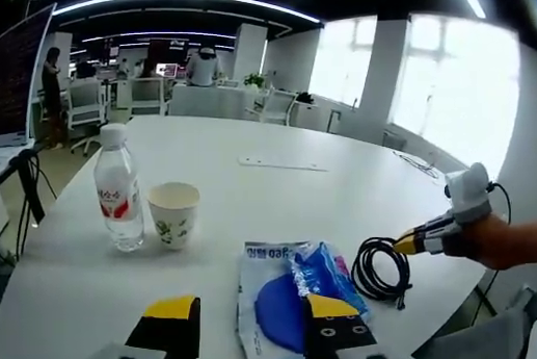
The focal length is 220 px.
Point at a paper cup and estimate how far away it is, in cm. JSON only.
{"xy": [173, 213], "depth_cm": 26.3}
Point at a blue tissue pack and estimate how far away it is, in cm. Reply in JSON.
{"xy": [289, 309], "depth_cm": 24.0}
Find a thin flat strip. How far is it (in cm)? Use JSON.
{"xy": [283, 165], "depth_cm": 65.6}
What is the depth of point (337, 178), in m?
0.66
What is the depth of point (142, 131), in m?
0.76
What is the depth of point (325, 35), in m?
3.59
